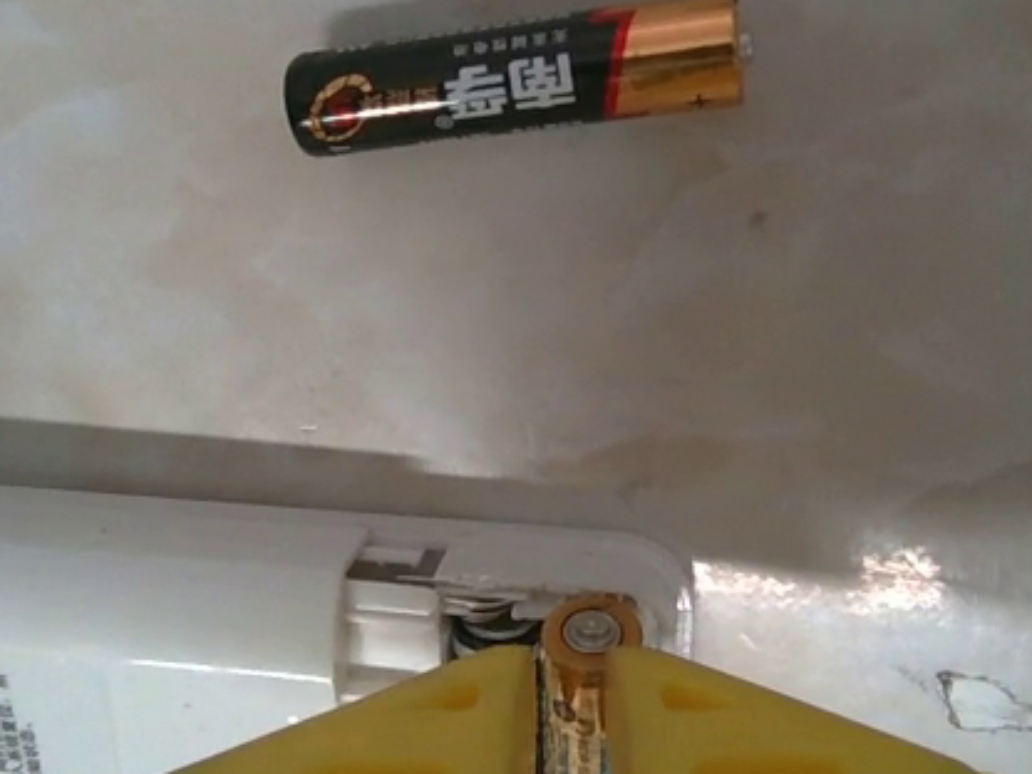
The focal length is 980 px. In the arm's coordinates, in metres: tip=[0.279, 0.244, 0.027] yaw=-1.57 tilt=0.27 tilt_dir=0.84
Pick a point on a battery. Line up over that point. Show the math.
Battery: at (661, 55)
Going straight down, the gripper lands at: (572, 694)
Offset right in the picture ≈ 0.007 m
Offset up in the picture ≈ 0.059 m
Picture right, in the arm's axes = (cos(yaw), sin(yaw)) = (cos(-1.57), sin(-1.57)) = (0.001, -1.000)
Picture up, in the arm's axes = (-sin(yaw), cos(yaw)) = (1.000, 0.001)
Move = offset right * picture right + offset up * picture up = 0.007 * (0.001, -1.000) + 0.059 * (1.000, 0.001) = (0.059, -0.007) m
Goal = tip + move = (0.279, 0.244) + (0.059, -0.007) = (0.338, 0.237) m
Length of the move = sqrt(0.059^2 + (-0.007)^2) = 0.059 m
Lined up before moving (within 0.02 m)? 0.059 >= 0.02, so no
